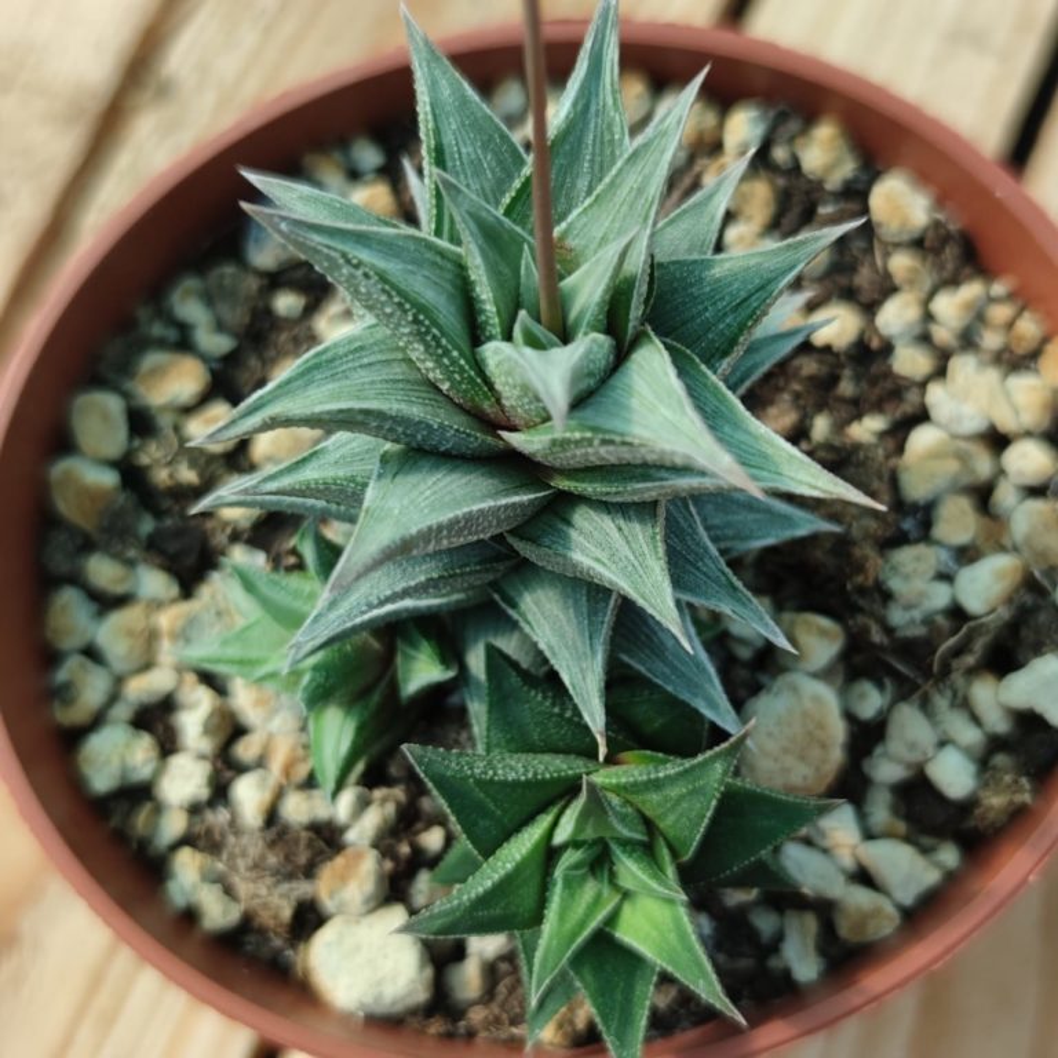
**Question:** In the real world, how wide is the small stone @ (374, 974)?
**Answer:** roughly 11 millimeters

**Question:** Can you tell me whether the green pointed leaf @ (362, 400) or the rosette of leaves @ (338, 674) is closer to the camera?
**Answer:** the green pointed leaf

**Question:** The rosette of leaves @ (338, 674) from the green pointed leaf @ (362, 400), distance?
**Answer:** roughly 46 millimeters

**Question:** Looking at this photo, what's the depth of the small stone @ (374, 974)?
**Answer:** roughly 195 millimeters

